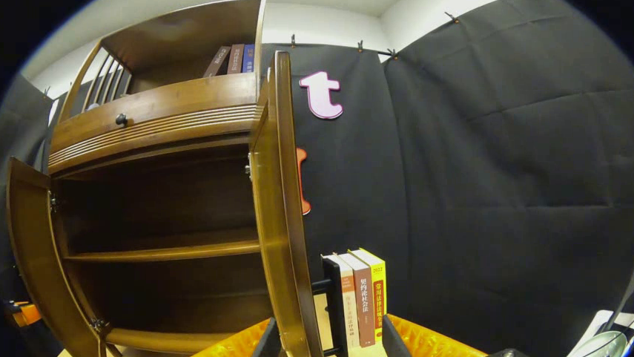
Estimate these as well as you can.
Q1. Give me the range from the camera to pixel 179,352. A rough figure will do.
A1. Approximately 37 cm.

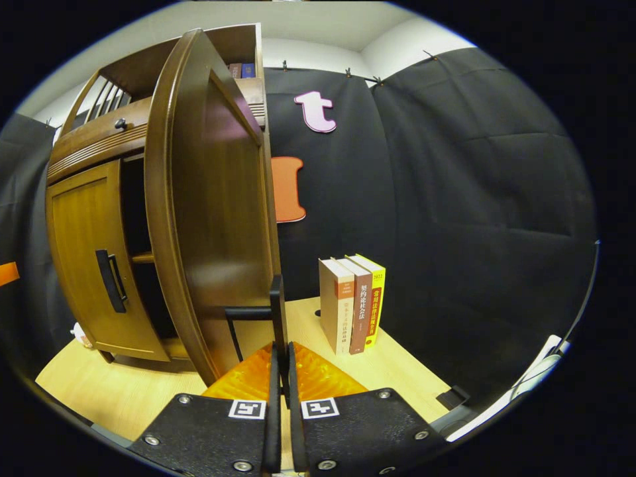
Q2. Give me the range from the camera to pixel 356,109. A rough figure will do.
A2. Approximately 101 cm.

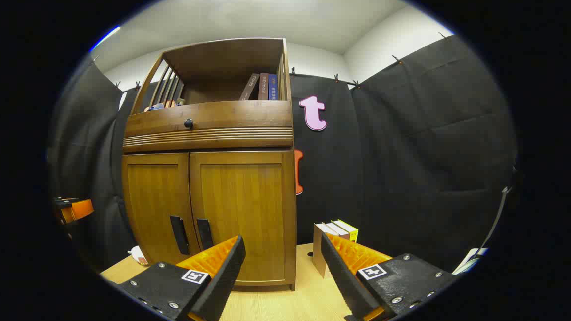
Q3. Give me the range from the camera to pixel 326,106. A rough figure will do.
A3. Approximately 117 cm.

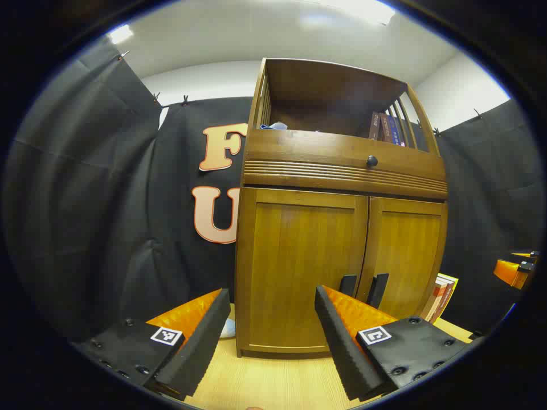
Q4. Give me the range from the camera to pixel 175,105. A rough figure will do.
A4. Approximately 96 cm.

